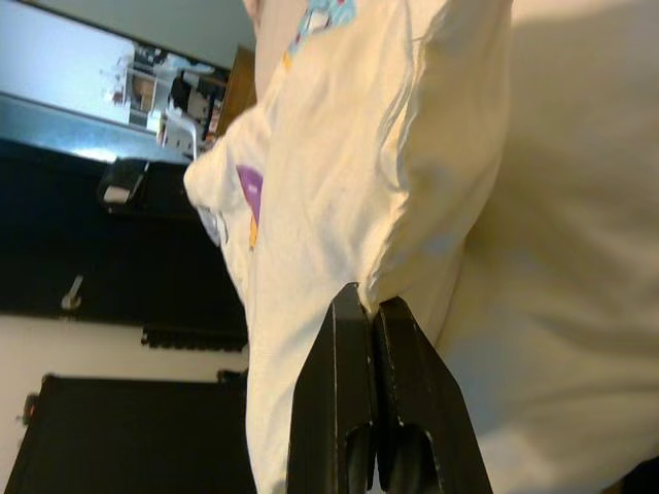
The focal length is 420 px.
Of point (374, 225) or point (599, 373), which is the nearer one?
point (374, 225)

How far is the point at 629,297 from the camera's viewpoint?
13.3 centimetres

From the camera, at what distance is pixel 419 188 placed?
86mm

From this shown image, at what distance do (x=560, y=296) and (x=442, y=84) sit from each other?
9.5 cm

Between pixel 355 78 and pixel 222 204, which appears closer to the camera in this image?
pixel 355 78

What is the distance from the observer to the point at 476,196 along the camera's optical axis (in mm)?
99

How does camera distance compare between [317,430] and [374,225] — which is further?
[374,225]

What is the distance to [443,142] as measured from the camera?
0.086 m

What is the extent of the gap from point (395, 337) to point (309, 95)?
0.343 feet

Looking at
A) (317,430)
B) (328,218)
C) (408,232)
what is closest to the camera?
(317,430)

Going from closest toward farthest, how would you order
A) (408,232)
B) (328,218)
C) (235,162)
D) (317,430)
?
1. (317,430)
2. (408,232)
3. (328,218)
4. (235,162)

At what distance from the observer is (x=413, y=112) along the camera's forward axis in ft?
0.258

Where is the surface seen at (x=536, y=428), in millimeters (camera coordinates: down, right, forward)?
(62, 69, 141)

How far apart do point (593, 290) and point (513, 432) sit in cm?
5.5

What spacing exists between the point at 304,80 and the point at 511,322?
11.5 cm

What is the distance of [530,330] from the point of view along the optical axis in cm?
14.0

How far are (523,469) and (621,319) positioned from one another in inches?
2.34

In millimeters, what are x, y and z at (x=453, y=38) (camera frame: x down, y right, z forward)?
(-37, 22, 76)

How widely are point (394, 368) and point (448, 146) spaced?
0.151ft

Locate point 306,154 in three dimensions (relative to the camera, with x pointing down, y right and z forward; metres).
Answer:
(-0.031, -0.008, 0.147)

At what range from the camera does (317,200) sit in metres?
0.131

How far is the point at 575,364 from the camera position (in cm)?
13.8

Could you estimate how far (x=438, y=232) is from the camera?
0.312ft
